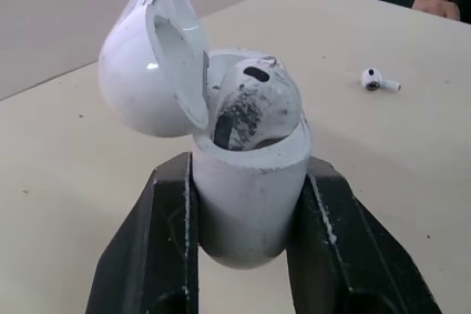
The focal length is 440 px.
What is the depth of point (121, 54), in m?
0.062
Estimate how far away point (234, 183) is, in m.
0.068
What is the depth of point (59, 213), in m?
0.177
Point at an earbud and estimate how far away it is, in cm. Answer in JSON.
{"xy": [258, 111], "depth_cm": 7.0}
